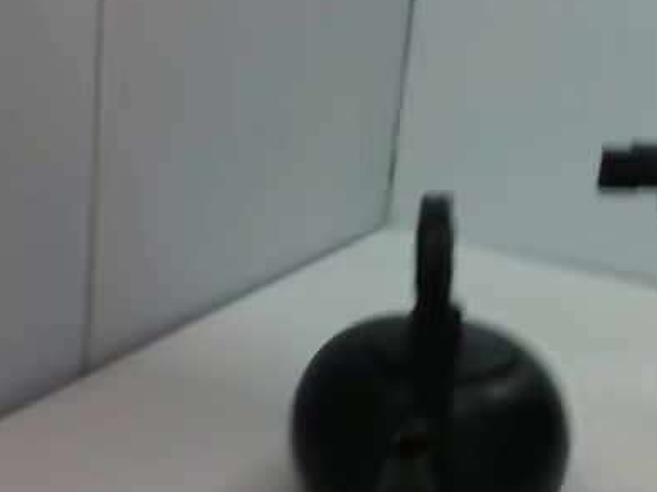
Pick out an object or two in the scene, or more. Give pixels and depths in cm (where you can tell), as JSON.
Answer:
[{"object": "teapot", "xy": [432, 432], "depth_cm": 42.1}, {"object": "handle", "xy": [434, 249]}]

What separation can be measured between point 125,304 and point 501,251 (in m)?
0.38

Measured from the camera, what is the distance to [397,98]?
899mm

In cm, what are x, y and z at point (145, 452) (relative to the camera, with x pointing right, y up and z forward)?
(-9.1, -10.3, 52.7)

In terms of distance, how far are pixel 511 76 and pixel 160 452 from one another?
492mm

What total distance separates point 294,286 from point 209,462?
0.821ft

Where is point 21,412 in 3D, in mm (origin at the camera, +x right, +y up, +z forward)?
(-160, -87, 556)

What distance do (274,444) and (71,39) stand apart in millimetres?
236

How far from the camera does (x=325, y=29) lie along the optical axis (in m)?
0.76

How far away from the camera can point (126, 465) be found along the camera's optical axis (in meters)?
0.52

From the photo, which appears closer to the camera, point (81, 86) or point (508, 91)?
point (81, 86)

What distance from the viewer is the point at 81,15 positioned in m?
0.54

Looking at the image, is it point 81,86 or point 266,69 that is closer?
point 81,86

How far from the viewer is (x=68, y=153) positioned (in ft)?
1.83

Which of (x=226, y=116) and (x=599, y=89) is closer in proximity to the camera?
(x=226, y=116)

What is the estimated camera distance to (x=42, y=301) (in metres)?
0.57

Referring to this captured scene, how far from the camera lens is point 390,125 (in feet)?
2.96

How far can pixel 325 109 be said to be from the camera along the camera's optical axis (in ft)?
2.60
